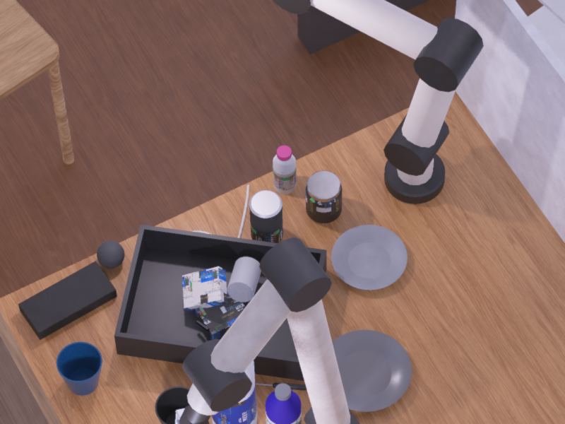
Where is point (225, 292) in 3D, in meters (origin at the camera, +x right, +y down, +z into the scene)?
(-0.113, 0.161, 4.621)

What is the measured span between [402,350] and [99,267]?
2.083 feet

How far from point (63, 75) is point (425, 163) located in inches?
63.95

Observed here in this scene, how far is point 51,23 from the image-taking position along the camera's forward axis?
611.0 centimetres

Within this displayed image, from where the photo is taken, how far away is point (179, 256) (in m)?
4.73

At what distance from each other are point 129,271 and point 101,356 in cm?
20.1

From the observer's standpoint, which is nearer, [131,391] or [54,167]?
[131,391]

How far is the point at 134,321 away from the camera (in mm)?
4655

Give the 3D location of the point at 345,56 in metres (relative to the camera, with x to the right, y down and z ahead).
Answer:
(0.164, -0.403, 6.038)

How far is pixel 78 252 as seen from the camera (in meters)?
5.74

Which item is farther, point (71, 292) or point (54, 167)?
point (54, 167)

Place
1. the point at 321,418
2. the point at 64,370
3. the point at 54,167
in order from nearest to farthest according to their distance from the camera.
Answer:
the point at 321,418, the point at 64,370, the point at 54,167

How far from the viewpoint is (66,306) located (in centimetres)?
464.6

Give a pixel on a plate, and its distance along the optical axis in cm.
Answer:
(371, 369), 458.8 cm

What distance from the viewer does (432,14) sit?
610.6 cm

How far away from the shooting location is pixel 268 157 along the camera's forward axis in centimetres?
587.5

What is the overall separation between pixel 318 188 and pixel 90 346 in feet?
1.87

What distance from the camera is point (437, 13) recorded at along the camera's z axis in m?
6.11
